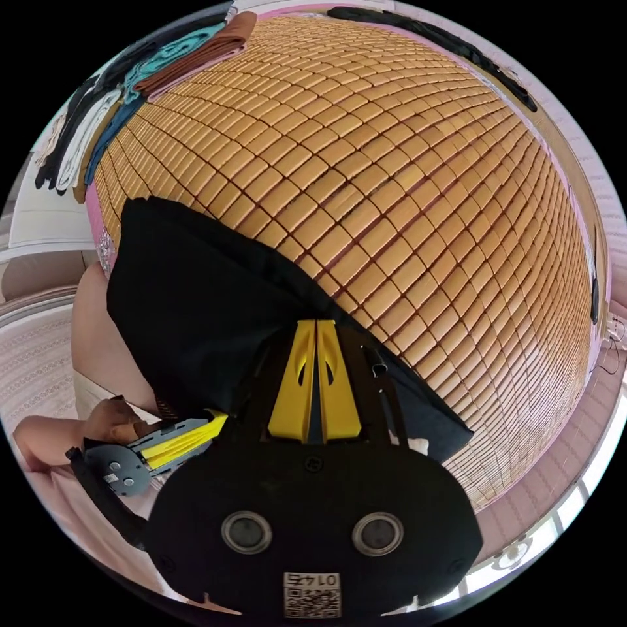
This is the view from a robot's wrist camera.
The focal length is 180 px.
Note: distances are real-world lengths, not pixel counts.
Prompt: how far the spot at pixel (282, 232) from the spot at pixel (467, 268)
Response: The distance is about 17.7 centimeters.

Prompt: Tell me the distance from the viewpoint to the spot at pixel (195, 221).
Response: The depth is 13.2 centimeters.

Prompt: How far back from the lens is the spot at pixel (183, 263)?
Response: 13.8 centimeters, roughly.

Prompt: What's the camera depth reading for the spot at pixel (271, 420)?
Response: 6.1 centimeters.

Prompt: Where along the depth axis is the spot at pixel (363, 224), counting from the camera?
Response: 13.4 centimeters from the camera.

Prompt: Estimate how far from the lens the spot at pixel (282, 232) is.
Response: Maybe 13.7 centimeters.

